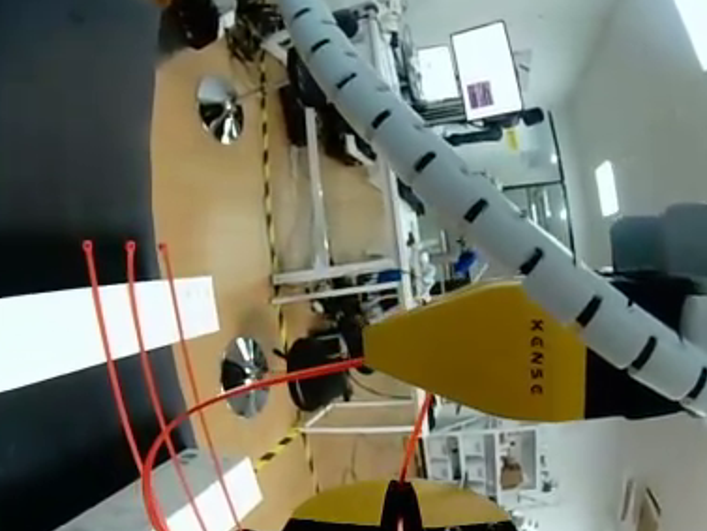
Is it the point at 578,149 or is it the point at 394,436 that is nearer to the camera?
the point at 394,436

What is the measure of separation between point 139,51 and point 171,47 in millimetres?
1281

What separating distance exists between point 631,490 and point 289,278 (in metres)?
4.183

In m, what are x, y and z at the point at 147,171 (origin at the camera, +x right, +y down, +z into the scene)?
(-0.276, -0.130, 0.468)

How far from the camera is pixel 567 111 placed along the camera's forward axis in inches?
188.43

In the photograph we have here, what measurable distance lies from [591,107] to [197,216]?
4.360 m

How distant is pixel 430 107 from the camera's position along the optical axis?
9.628 ft

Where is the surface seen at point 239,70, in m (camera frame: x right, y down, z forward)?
(-0.669, -1.110, 1.992)

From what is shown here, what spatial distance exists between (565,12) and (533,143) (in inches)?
103.50

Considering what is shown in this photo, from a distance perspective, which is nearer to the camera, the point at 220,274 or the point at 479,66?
the point at 220,274

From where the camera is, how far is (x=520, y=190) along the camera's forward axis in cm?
521.9

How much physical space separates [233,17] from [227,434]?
2.062m

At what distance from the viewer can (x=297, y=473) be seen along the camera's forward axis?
198.6 centimetres

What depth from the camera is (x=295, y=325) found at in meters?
2.283

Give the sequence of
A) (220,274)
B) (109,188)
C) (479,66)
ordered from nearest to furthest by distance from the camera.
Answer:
1. (109,188)
2. (220,274)
3. (479,66)

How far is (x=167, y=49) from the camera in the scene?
4.663 ft

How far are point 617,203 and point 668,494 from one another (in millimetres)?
2982

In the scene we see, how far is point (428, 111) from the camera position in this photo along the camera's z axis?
2933mm

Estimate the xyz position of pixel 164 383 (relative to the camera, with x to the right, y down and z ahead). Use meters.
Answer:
(-0.245, 0.142, 0.446)

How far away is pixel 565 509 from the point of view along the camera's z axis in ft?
12.331

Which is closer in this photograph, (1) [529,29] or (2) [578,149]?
(1) [529,29]

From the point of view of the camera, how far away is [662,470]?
2.332 meters

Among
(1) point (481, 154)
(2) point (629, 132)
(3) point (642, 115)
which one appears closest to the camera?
(3) point (642, 115)
